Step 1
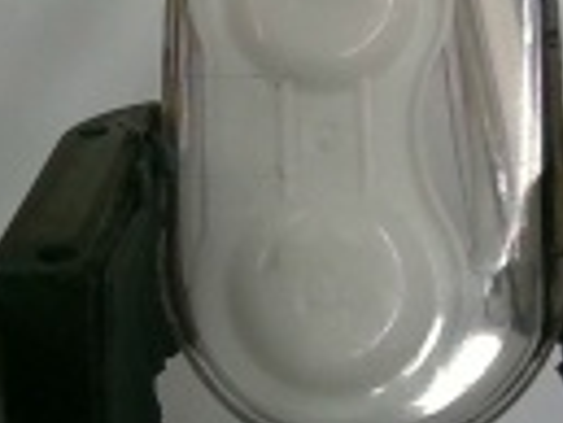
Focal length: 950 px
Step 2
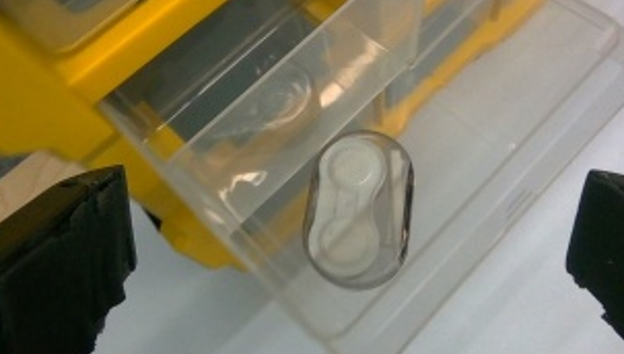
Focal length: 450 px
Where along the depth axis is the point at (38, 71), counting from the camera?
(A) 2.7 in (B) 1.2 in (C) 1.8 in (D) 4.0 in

D

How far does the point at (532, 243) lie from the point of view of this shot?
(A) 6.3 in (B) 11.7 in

B

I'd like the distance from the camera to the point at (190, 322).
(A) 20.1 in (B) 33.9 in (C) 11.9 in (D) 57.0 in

C

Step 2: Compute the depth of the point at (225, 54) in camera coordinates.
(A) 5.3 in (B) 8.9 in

B

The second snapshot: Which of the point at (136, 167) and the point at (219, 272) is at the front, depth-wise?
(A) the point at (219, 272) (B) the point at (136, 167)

B

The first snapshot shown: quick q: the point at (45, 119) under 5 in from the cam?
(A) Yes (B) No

B

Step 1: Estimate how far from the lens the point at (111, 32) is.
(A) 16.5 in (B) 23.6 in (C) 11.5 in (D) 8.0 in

D

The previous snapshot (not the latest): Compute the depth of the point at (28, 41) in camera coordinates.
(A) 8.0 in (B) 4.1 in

A

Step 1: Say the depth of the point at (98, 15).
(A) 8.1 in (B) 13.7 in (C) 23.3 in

A

